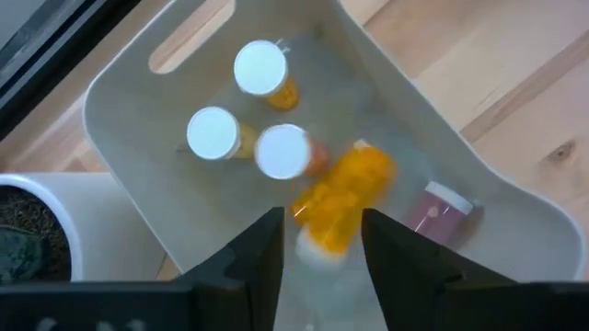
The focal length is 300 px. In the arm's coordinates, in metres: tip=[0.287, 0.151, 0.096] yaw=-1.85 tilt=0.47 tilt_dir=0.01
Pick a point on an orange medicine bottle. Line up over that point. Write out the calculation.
Orange medicine bottle: at (345, 188)
Going straight down, the gripper lands at: (331, 212)
Offset right in the image ≈ 0.008 m
Offset up in the image ≈ 0.015 m
Image right, in the arm's axes = (cos(yaw), sin(yaw)) = (cos(-1.85), sin(-1.85)) = (-0.276, -0.961)
Image up, in the arm's axes = (-sin(yaw), cos(yaw)) = (0.961, -0.276)
Move = offset right × image right + offset up × image up = 0.008 × (-0.276, -0.961) + 0.015 × (0.961, -0.276) = (0.012, -0.012) m
Target = tip + move = (0.287, 0.151) + (0.012, -0.012) = (0.299, 0.139) m
Distance to move = √(0.012² + (-0.012)²) = 0.017 m
Lined up already (within 0.02 m)? 0.017 < 0.02, so yes
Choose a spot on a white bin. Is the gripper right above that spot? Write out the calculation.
White bin: at (129, 109)
Going straight down, the gripper lands at: (331, 212)
Offset right in the image ≈ -0.107 m
Offset up in the image ≈ 0.056 m
Image right, in the arm's axes = (cos(yaw), sin(yaw)) = (cos(-1.85), sin(-1.85)) = (-0.276, -0.961)
Image up, in the arm's axes = (-sin(yaw), cos(yaw)) = (0.961, -0.276)
Move = offset right × image right + offset up × image up = -0.107 × (-0.276, -0.961) + 0.056 × (0.961, -0.276) = (0.083, 0.087) m
Target = tip + move = (0.287, 0.151) + (0.083, 0.087) = (0.370, 0.238) m
Distance to move = √(0.083² + 0.087²) = 0.120 m
Lined up (within 0.02 m)? 0.120 ≥ 0.02, so no
